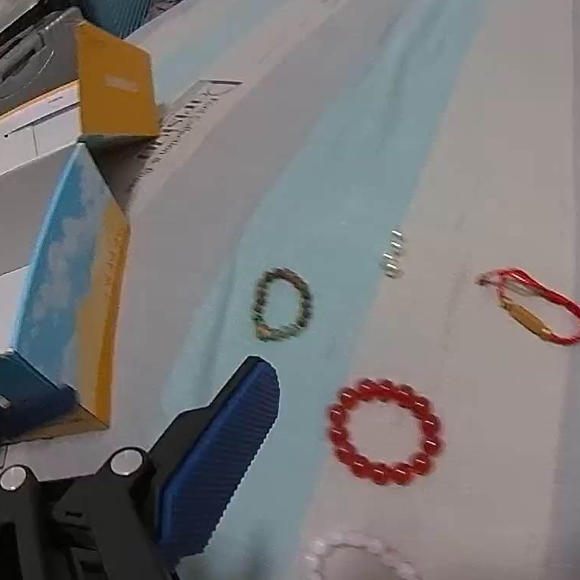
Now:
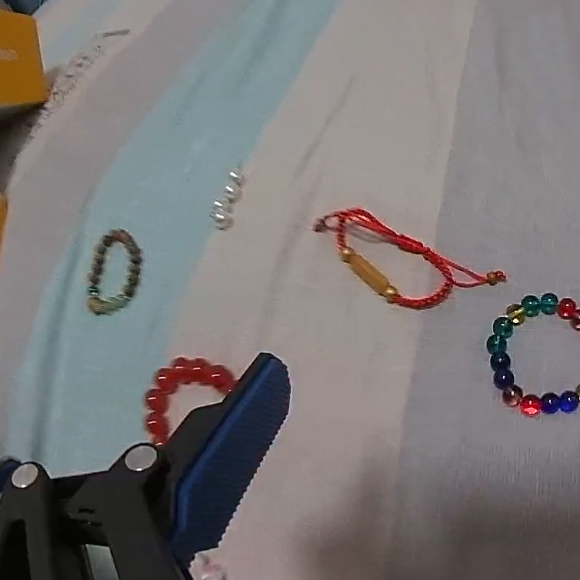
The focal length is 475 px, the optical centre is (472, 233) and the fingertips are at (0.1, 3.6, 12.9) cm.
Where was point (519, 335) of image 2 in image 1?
out of view
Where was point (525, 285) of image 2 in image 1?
out of view
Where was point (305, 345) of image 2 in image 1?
[477, 374]
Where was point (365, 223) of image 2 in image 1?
[520, 280]
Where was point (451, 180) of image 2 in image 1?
[579, 249]
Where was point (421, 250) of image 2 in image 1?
[564, 302]
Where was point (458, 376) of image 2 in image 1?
out of view
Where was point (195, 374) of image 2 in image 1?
[382, 392]
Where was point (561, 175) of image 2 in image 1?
out of view
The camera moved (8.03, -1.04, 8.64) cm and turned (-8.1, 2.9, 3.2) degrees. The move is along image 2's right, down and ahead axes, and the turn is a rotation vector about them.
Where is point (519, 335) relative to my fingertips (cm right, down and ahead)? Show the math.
Match in image 1: out of view, so can't triangulate
Depth by eye ≈ 23.8 cm
Right of the camera ≈ 2.4 cm
Down from the camera ≈ 5.3 cm
From the fingertips = (right, down, depth) - fingertips = (2.4, 5.3, 23.8) - (0.1, 3.6, 12.9) = (2.3, 1.7, 10.9) cm
Would closing now pinch that exact spot? no
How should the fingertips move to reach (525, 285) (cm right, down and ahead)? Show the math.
Match in image 1: out of view, so can't triangulate
Depth by eye ≈ 25.4 cm
Right of the camera = (x - centre x) · depth / focal length = (525 - 472) · 25.4 / 475 = 2.8 cm
Down from the camera = (y - centre y) · depth / focal length = (285 - 233) · 25.4 / 475 = 2.8 cm
From the fingertips = (right, down, depth) - fingertips = (2.8, 2.8, 25.4) - (0.1, 3.6, 12.9) = (2.7, -0.8, 12.5) cm
Would closing now pinch that exact spot? no
